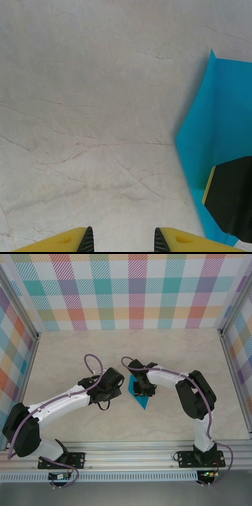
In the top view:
the paper plane at (239, 118) horizontal offset from tool tip: 12.0 cm to the right
